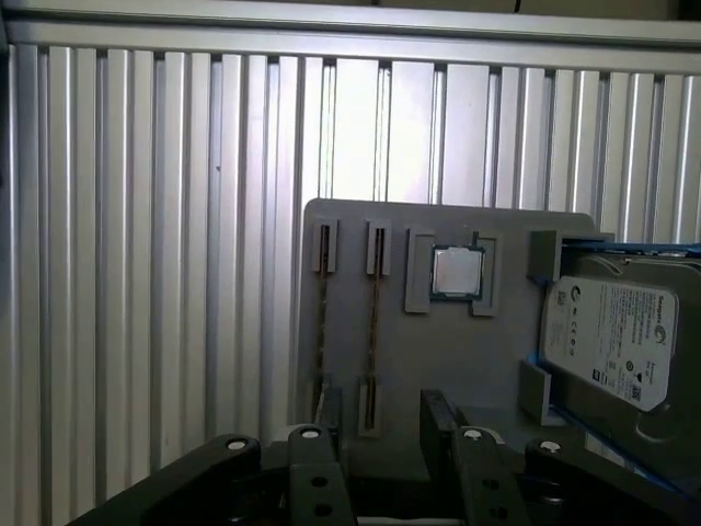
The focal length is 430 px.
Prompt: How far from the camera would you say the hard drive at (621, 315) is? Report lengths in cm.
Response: approx. 22.2 cm

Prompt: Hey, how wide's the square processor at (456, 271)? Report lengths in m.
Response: approx. 0.034 m

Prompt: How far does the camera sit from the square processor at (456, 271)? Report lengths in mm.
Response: approx. 294 mm

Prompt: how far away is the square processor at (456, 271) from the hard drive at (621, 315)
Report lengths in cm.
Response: approx. 10.2 cm

